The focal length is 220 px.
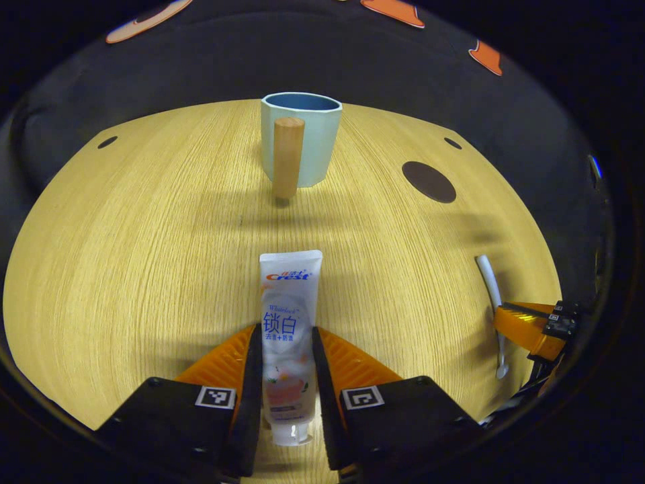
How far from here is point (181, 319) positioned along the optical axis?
13.5 centimetres

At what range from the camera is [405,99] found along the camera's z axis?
42.6 cm

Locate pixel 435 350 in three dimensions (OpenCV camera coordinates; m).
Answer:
(0.113, 0.114, 0.161)

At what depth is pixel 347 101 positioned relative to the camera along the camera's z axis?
0.453 meters

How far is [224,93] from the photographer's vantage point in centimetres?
37.0

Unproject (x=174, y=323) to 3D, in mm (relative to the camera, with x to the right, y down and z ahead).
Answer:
(-117, 76, 132)

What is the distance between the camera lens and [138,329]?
0.119 meters

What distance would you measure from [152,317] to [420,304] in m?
0.243

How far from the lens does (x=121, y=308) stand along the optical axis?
124mm

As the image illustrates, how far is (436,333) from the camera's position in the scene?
0.557 feet

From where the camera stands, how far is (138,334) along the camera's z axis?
117 millimetres

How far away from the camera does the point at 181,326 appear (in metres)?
0.132

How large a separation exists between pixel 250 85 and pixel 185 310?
55.2 centimetres

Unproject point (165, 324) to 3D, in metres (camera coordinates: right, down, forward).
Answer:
(-0.126, 0.078, 0.130)
